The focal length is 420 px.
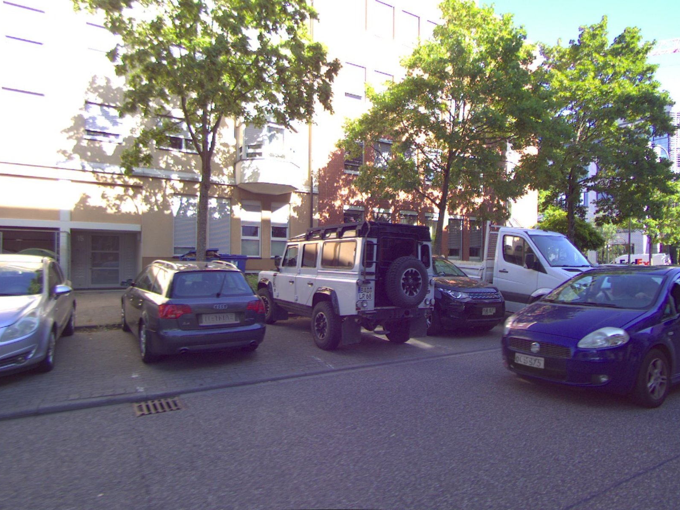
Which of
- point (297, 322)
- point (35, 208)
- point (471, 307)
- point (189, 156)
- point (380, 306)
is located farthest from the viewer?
point (189, 156)

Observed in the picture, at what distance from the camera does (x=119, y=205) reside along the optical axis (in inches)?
619

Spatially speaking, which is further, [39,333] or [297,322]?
[297,322]

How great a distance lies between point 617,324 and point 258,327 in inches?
180

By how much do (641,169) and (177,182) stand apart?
19.8 m

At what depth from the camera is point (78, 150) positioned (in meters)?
15.0

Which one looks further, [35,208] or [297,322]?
[35,208]

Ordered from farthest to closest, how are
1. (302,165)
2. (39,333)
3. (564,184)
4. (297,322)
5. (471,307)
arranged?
1. (564,184)
2. (302,165)
3. (297,322)
4. (471,307)
5. (39,333)

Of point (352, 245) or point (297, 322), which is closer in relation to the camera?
point (352, 245)

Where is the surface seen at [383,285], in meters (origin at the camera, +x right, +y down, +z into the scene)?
(0.68, 0.46, 6.49)

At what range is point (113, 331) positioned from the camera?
791 centimetres

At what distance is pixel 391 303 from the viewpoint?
22.4 ft

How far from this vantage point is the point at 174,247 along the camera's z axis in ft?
55.2

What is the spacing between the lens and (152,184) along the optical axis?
16.2m

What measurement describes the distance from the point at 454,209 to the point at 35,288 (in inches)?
841

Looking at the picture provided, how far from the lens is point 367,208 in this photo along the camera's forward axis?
21.4 m

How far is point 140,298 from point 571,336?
540 cm

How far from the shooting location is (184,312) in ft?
18.1

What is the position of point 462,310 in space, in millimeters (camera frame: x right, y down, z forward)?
(2464, 1072, 8422)

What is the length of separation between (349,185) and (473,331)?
514 inches

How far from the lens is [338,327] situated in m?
6.46

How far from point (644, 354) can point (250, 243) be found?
619 inches

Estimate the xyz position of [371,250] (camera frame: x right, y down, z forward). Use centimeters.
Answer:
(48, -6, 653)
